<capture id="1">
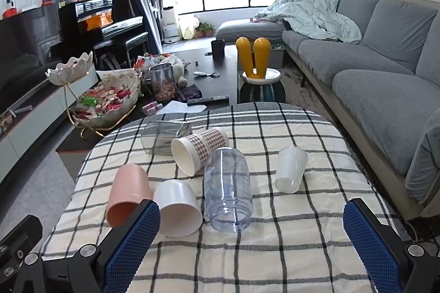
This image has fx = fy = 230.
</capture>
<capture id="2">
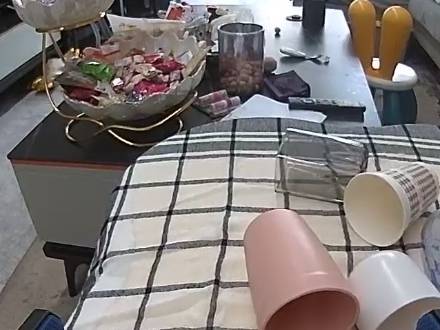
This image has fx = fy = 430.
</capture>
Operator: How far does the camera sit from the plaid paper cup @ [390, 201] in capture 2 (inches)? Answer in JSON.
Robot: {"answer_in": 14.6}
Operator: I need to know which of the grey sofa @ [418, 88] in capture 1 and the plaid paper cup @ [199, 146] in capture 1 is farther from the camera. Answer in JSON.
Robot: {"answer": "grey sofa"}
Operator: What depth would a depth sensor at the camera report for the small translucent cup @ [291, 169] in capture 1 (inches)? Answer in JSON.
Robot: {"answer_in": 14.2}
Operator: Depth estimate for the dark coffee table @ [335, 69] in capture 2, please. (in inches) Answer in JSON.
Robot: {"answer_in": 40.7}
